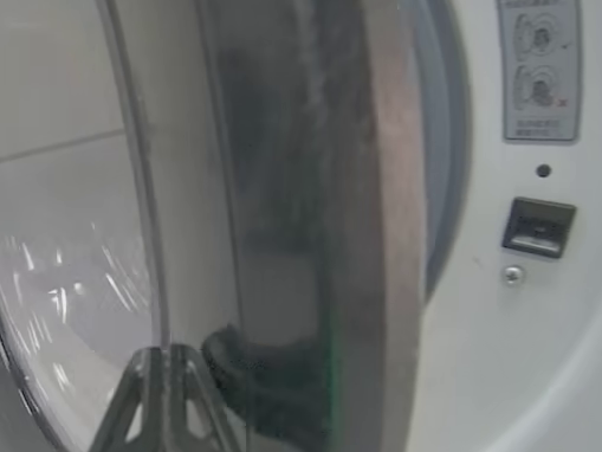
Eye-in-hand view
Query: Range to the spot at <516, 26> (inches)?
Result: 9.0 inches
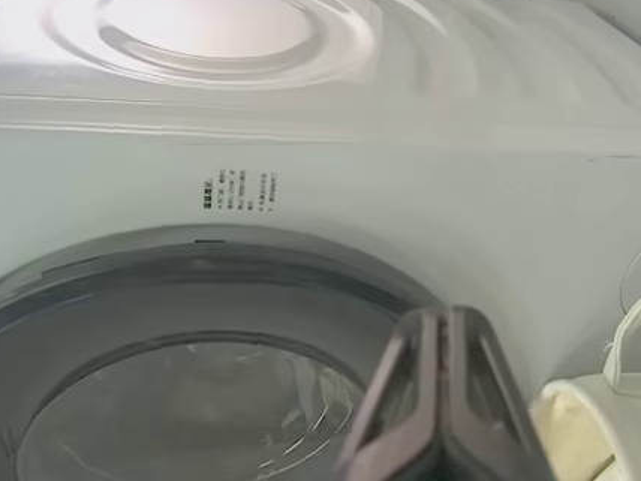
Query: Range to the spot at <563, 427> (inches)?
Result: 23.6 inches
